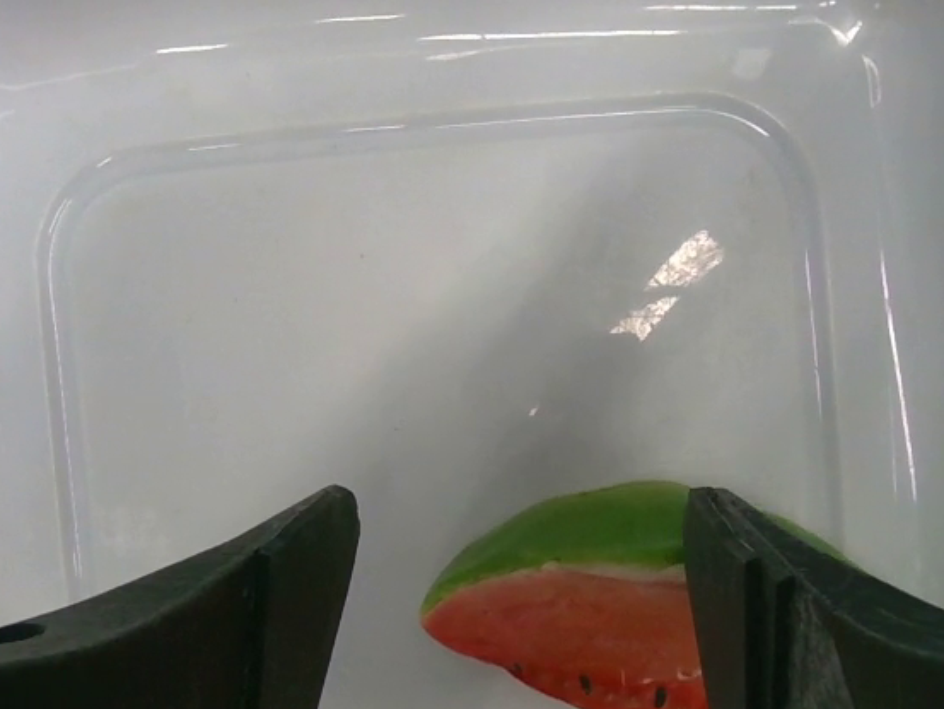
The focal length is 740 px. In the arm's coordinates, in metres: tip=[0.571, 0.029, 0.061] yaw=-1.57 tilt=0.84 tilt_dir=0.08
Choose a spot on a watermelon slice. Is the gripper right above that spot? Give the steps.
Watermelon slice: pixel (555, 602)
Where the gripper would land: (535, 478)
Error right in the picture ≈ 0.006 m
Error up in the picture ≈ -0.025 m
Picture right, in the arm's axes = (cos(yaw), sin(yaw)) = (cos(-1.57), sin(-1.57)) = (0.001, -1.000)
Picture up, in the arm's axes = (-sin(yaw), cos(yaw)) = (1.000, 0.001)
Move = error right · picture right + error up · picture up = 0.006 · (0.001, -1.000) + (-0.025) · (1.000, 0.001) = (-0.025, -0.006) m
New position = tip + move = (0.571, 0.029) + (-0.025, -0.006) = (0.546, 0.023) m
Distance to move = √((-0.025)² + (-0.006)²) = 0.026 m
Lined up (within 0.02 m)? 0.026 ≥ 0.02, so no
